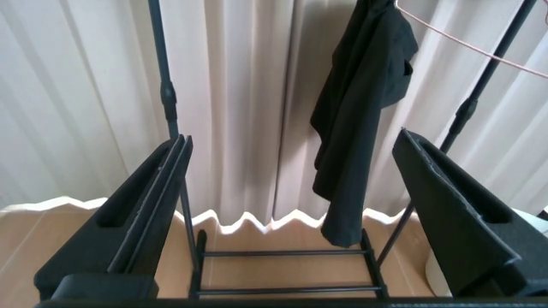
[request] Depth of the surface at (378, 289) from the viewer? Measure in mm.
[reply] Depth: 1151 millimeters.
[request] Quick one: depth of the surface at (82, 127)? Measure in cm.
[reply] Estimated at 109.3 centimeters.
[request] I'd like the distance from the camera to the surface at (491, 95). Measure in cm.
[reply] About 91.2 centimeters from the camera.
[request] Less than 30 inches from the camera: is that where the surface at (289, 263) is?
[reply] nope
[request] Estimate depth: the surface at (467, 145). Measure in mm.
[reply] 1040 millimeters from the camera.
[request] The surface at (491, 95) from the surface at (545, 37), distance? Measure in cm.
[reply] Around 19.3 centimeters.
